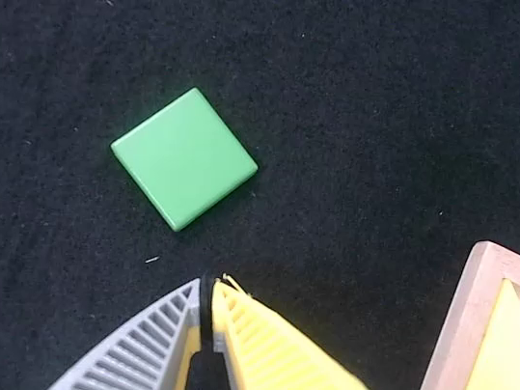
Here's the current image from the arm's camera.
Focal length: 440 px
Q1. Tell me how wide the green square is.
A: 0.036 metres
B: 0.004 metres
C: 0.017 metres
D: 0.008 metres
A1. A: 0.036 metres

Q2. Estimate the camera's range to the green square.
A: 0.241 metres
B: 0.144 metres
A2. B: 0.144 metres

